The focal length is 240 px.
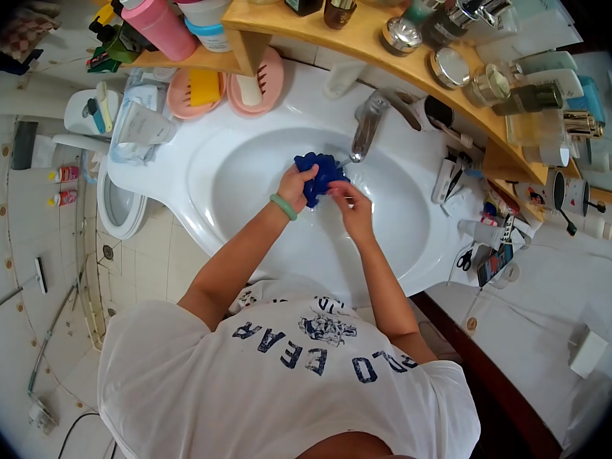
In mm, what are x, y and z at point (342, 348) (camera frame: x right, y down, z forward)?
(44, 140, 249)

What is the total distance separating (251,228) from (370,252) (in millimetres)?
223

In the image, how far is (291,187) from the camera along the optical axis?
433 mm

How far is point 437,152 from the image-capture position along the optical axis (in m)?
0.488

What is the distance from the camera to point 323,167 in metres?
0.483

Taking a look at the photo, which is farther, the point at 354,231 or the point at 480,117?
the point at 354,231

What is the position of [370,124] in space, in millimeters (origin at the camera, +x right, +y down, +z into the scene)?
(125, -201, 409)

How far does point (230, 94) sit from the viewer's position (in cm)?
40.6

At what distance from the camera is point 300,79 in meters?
0.433

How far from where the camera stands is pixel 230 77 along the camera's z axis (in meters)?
0.394

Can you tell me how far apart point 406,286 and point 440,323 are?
35.4 cm

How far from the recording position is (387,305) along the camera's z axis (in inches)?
15.68

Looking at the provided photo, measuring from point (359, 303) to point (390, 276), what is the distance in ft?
0.634

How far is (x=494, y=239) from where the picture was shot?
41.1cm

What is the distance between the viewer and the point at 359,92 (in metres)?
0.447

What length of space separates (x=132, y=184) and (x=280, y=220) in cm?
39.6

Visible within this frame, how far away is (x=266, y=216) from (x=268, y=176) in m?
0.196

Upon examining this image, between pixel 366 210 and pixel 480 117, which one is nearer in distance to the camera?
pixel 480 117

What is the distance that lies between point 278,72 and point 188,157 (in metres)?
0.266

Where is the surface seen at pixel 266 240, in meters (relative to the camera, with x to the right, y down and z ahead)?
(-0.070, 0.020, 0.414)
